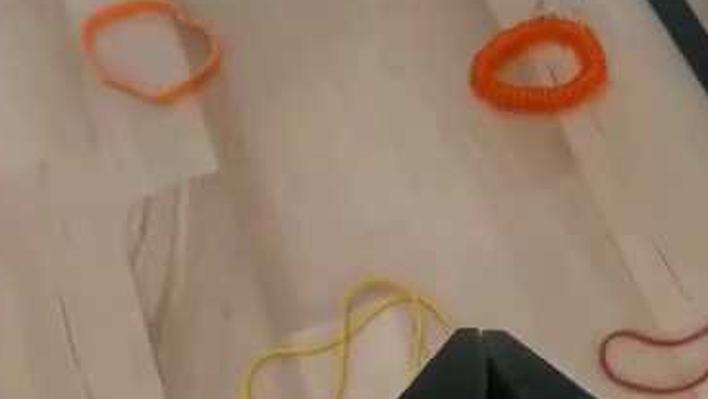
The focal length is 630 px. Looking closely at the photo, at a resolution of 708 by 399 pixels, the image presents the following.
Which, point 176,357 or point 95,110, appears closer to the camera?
point 176,357

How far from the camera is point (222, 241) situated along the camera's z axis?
262mm

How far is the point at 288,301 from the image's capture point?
9.77 inches

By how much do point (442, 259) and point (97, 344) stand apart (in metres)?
0.14

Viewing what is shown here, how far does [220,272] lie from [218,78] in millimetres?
92

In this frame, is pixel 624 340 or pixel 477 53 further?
pixel 477 53

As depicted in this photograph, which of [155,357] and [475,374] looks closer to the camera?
[475,374]

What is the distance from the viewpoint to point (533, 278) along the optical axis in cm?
23.7

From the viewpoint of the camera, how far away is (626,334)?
22.3cm

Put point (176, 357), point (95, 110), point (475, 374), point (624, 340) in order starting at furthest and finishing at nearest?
point (95, 110) > point (176, 357) > point (624, 340) > point (475, 374)

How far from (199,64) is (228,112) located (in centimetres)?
3.0

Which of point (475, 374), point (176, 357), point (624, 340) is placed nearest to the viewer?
point (475, 374)

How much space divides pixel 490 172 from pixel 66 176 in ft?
0.59

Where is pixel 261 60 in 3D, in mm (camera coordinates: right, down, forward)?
(-40, -62, 294)

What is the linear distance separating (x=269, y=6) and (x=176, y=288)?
13.8 centimetres

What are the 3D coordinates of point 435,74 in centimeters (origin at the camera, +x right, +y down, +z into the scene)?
(3.7, -5.5, 27.9)

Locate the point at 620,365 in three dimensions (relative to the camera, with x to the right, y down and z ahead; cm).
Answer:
(9.9, 6.2, 21.9)

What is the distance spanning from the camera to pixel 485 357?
0.09 meters

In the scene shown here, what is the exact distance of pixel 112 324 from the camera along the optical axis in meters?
0.26

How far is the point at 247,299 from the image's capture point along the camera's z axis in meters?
0.25

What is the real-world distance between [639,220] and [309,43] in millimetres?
165

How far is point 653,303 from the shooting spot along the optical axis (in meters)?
0.23

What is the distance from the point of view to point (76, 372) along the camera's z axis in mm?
250
